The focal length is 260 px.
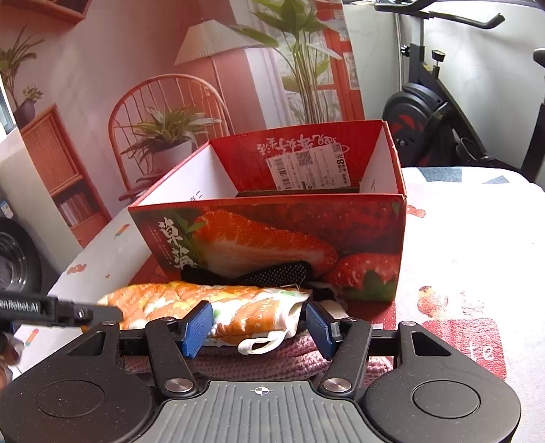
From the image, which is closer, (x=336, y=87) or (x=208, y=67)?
(x=208, y=67)

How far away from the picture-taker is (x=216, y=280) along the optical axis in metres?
0.312

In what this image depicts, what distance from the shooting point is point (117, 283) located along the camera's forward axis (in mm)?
396

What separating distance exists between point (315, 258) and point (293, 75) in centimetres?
78.7

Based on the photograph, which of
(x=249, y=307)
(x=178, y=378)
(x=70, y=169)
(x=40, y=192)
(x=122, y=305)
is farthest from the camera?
(x=40, y=192)

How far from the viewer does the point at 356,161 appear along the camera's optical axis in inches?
16.07

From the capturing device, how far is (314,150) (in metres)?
0.421

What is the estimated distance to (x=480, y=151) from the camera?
62.0cm

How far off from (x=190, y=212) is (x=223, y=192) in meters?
0.215

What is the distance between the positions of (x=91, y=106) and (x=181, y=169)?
62.7cm

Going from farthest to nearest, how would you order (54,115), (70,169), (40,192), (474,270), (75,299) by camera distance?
(40,192), (70,169), (54,115), (75,299), (474,270)

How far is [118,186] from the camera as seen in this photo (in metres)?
0.862

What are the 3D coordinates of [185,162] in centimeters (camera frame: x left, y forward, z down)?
(13.8, 41.2, -9.7)

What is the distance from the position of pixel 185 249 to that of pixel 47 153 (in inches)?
33.77

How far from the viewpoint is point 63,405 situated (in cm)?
3.5

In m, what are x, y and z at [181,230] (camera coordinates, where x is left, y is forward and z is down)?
(0.101, 0.289, 0.009)

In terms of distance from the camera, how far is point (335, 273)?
10.04 inches

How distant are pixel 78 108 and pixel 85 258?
55.5 cm

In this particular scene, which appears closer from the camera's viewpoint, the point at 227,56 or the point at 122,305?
the point at 122,305

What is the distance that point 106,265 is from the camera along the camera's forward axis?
450mm

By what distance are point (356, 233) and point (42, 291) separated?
1565mm

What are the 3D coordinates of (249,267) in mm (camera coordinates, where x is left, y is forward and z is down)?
(24, 288, 50)

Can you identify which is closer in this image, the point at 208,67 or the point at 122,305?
the point at 122,305
